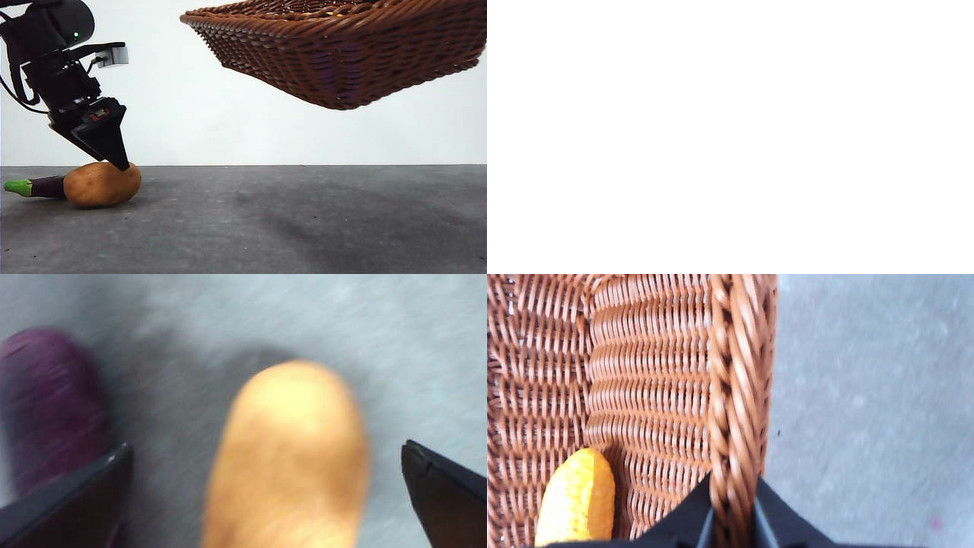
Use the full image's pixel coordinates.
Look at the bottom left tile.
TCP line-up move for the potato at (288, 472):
Right: 0.7 centimeters and down: 1.0 centimeters
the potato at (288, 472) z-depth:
14.1 centimeters
